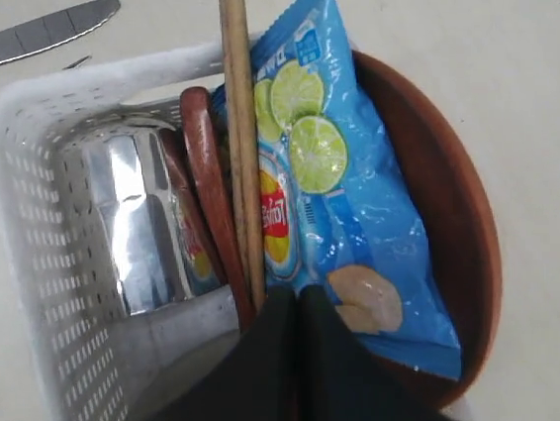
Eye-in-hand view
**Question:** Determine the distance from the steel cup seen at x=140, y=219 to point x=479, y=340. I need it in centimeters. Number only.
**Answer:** 13.7

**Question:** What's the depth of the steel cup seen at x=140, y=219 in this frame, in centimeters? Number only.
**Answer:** 20.6

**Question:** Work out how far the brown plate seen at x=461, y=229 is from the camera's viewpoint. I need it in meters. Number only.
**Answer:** 0.158

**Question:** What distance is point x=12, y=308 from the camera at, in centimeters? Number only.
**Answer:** 24.8

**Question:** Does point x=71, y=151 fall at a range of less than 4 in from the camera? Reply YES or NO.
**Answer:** NO

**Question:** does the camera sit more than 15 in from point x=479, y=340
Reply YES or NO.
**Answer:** NO

